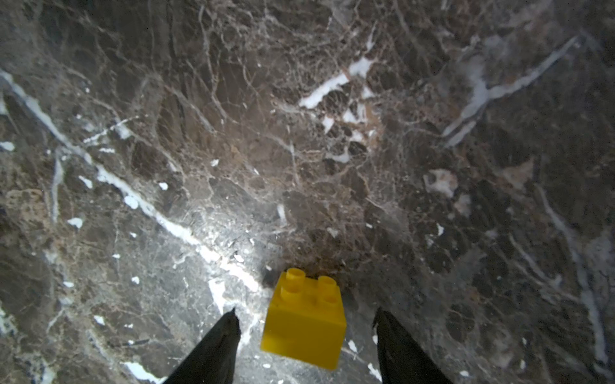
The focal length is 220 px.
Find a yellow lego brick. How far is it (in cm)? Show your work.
Position in the image: (304, 332)
Edges: (269, 306), (345, 327)
Size in pixels = √((345 − 269)² + (327 − 306)²) = 79 px
True size ≈ 3.1 cm
Depth = focal length × true size ÷ size in pixels = 220 × 3.1 ÷ 79 = 8.6 cm
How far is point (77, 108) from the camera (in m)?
0.116
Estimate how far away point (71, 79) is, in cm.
11.5
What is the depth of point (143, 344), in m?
0.126
